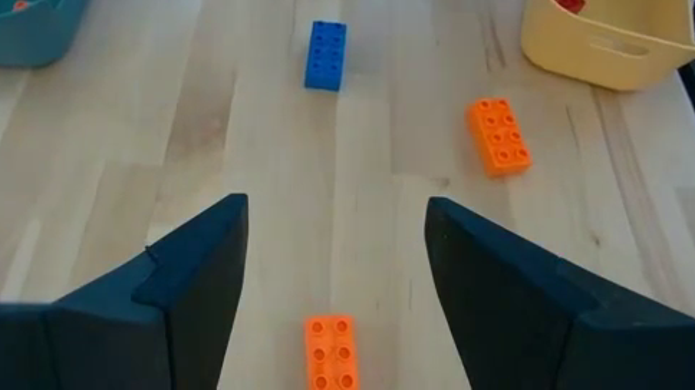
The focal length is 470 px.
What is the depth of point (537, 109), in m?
0.420
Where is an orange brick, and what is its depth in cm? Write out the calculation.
Pixel: (328, 349)
Edge pixels: (306, 355), (355, 351)
Apparent size = √((355 - 306)² + (355 - 351)²) = 49 px
True size ≈ 3.1 cm
Depth = focal length · true size / apparent size = 470 · 3.1 / 49 = 29.7 cm
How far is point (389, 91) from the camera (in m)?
0.427
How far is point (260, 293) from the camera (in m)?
0.334
